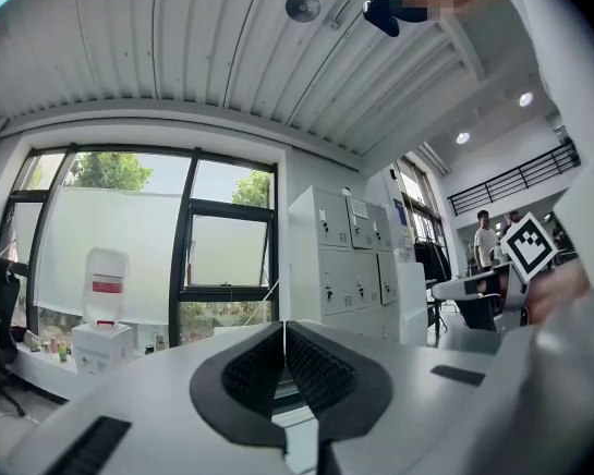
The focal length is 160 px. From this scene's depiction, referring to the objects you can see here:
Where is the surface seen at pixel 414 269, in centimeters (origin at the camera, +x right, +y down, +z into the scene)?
(121.7, 32.3, 150.8)

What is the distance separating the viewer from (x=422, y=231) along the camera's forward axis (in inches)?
146.00

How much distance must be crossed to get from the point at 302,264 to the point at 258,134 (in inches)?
58.94

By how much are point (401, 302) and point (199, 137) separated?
259.8 cm

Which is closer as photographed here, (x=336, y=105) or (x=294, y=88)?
(x=294, y=88)

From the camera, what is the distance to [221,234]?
1614mm

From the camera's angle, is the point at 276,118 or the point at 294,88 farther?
the point at 276,118

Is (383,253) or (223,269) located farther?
(223,269)

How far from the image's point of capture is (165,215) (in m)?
1.333

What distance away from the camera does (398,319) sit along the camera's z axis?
4.218 feet

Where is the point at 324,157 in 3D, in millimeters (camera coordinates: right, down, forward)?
(373, -1071, 2088)

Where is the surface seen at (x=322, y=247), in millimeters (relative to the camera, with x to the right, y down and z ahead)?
(164, 67, 1072)

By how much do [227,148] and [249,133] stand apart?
0.997 feet

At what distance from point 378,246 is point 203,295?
158.1 cm

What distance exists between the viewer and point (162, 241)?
4.171 feet

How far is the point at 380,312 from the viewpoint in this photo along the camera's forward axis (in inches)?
47.01

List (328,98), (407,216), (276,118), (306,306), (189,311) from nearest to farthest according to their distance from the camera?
1. (306,306)
2. (189,311)
3. (328,98)
4. (276,118)
5. (407,216)

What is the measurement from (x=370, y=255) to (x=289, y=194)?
0.945m

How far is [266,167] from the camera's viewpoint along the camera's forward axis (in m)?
1.980

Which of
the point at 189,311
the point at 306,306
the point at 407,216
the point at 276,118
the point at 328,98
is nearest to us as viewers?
the point at 306,306

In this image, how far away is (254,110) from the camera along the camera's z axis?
1553mm

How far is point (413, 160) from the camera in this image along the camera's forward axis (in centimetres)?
488.9

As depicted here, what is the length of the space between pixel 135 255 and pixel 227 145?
1481 millimetres
